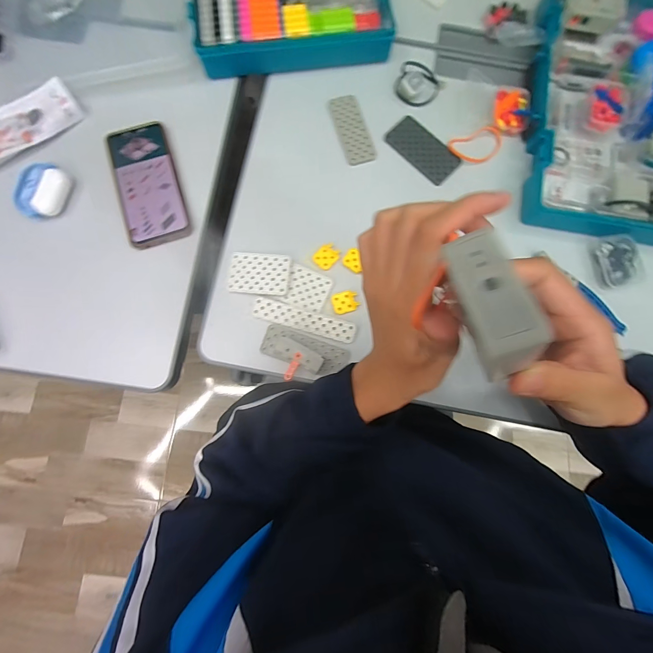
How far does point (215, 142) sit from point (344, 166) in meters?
0.173

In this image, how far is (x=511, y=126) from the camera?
1.349 ft

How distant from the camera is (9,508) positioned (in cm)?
88.4

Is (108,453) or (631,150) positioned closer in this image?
(631,150)

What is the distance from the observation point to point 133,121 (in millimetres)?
409

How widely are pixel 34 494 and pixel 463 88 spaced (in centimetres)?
138.8

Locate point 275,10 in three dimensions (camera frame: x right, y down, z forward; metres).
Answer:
(-0.065, -0.403, 0.399)

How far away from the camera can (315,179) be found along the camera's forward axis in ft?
1.413

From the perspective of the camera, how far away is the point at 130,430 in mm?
951

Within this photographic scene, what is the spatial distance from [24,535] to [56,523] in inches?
3.87

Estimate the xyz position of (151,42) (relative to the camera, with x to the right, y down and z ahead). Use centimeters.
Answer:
(-23.7, -38.4, 42.1)

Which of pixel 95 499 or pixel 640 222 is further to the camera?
pixel 95 499

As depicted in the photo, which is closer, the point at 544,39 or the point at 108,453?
the point at 544,39

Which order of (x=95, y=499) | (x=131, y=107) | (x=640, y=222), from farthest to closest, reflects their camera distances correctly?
(x=95, y=499)
(x=131, y=107)
(x=640, y=222)

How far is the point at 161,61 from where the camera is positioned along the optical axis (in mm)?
421

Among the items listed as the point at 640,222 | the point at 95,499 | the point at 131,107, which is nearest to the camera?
the point at 640,222

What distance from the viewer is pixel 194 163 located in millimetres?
401

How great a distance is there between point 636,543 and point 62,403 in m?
1.261

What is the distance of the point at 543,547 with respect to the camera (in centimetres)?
20.3

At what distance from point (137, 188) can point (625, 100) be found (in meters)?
0.628

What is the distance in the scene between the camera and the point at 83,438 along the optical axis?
957 mm

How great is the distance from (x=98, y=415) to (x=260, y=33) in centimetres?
103.1

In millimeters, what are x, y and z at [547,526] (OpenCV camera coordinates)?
(157, 142, 222)
